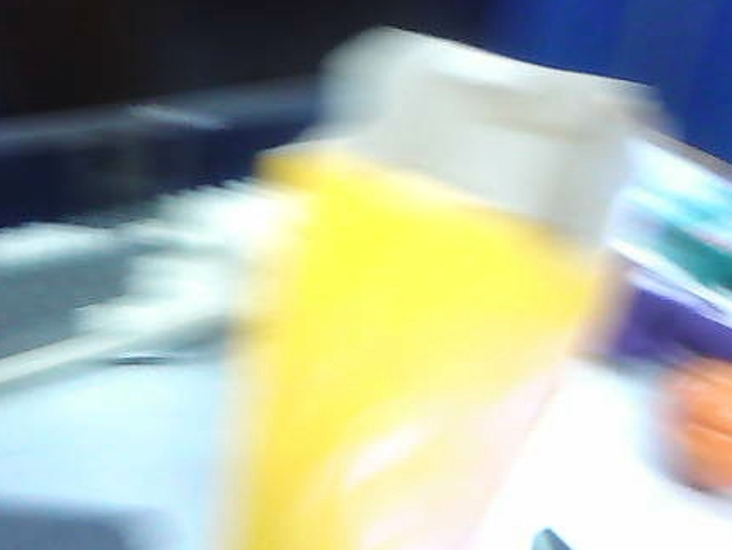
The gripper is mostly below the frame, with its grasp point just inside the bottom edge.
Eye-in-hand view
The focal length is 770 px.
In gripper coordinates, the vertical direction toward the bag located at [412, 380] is down.
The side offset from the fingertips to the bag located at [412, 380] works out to 0.040 m right.
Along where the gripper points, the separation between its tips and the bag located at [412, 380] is 0.115 m.
